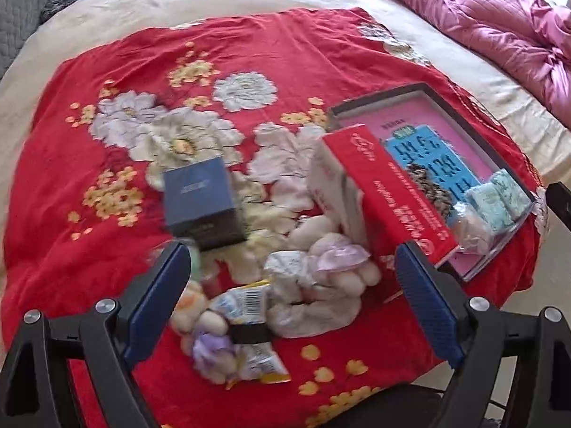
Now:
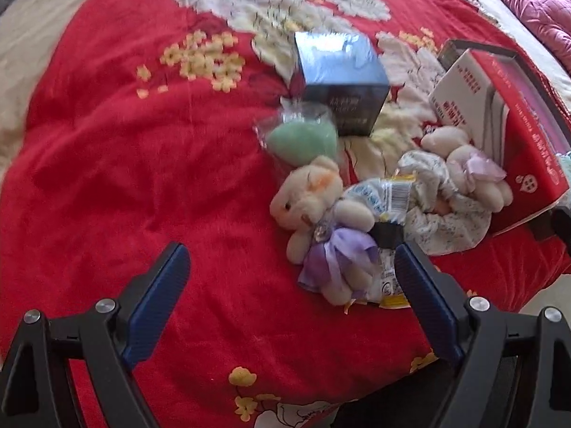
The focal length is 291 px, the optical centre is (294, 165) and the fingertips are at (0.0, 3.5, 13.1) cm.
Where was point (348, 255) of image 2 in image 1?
[206, 354]
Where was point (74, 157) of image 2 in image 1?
[41, 292]
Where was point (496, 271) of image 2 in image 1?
[387, 338]
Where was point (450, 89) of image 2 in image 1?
[315, 178]
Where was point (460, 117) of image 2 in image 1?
[327, 203]
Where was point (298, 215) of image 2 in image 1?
[175, 327]
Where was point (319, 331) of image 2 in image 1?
[213, 402]
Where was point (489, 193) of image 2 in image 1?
[342, 283]
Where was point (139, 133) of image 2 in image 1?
[77, 272]
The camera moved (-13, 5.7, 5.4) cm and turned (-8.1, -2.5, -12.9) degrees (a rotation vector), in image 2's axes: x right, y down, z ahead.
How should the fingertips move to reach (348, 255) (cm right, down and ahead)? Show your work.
In image 1: (206, 354)
Lens distortion: too large to triangulate
Depth: about 17.0 cm
Right of the camera: about 3.3 cm
Down from the camera: about 5.5 cm
Offset = (right, down, depth) - fingertips = (3.3, 5.5, 17.0) - (0.0, 3.5, 13.1) = (3.3, 2.0, 3.9) cm
Is that point where the fingertips would close? no
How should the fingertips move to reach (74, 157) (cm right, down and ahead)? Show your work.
In image 1: (41, 292)
Lens distortion: too large to triangulate
Depth: about 19.7 cm
Right of the camera: about -19.0 cm
Down from the camera: about -0.7 cm
Offset = (right, down, depth) - fingertips = (-19.0, -0.7, 19.7) - (0.0, 3.5, 13.1) = (-19.0, -4.2, 6.6) cm
Is that point where the fingertips would close? no
